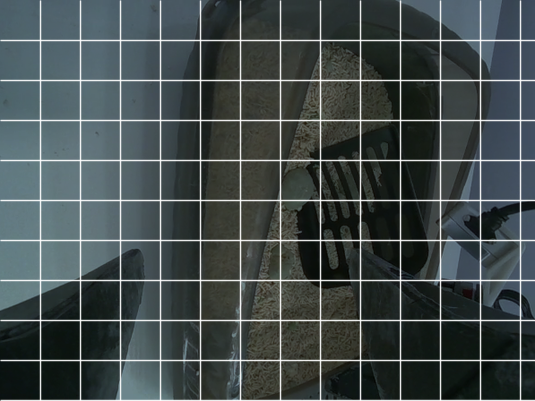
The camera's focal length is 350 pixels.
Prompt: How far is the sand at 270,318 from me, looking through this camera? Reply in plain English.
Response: The range from the camera to the sand at 270,318 is 308 mm.

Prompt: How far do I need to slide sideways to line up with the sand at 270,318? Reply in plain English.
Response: The sideways correction needed to align the end effector with the sand at 270,318 is 20 mm right.

